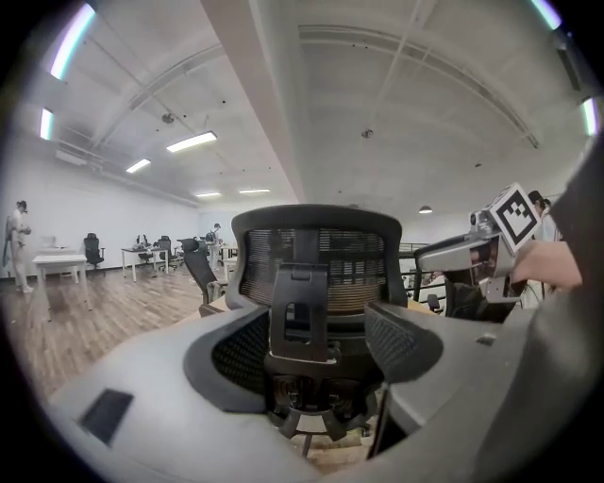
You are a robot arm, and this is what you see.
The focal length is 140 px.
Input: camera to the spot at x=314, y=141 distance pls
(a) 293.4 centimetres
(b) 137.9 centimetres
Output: a
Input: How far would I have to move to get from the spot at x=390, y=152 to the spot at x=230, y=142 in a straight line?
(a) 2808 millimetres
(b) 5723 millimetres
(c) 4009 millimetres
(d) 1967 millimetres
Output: c
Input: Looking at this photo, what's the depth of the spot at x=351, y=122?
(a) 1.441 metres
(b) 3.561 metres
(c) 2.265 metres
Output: c
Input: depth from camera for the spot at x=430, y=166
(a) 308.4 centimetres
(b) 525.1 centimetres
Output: a
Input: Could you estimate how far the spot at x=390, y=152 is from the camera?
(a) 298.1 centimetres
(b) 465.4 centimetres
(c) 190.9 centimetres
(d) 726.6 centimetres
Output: a
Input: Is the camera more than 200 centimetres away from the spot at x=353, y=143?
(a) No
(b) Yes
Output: b
